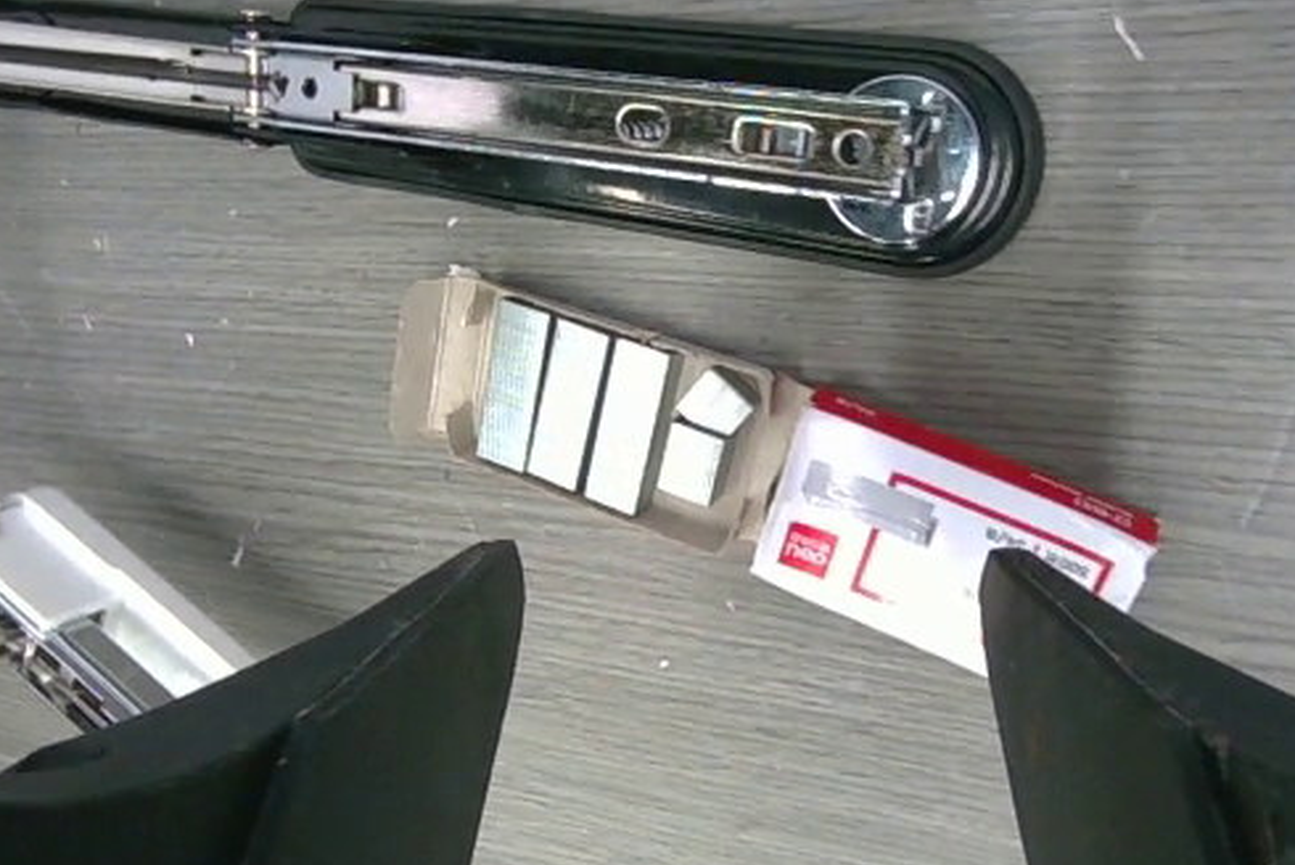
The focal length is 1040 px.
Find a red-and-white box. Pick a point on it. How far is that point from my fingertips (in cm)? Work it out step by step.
Where the fingertips would meet: at (747, 570), depth ≈ 14.9 cm
Red-and-white box: at (873, 572), depth ≈ 20.0 cm
Forward = object depth - fingertip depth = 20.0 - 14.9 = 5.1 cm
Right of the fingertips ≈ 2.3 cm
Down from the fingertips ≈ 0.7 cm
Straight-line distance = √(forward² + right² + down²) = √(5.1² + 2.3² + 0.7²) = 5.6 cm
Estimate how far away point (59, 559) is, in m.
0.243
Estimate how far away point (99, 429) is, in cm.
27.7
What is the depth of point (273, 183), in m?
0.238
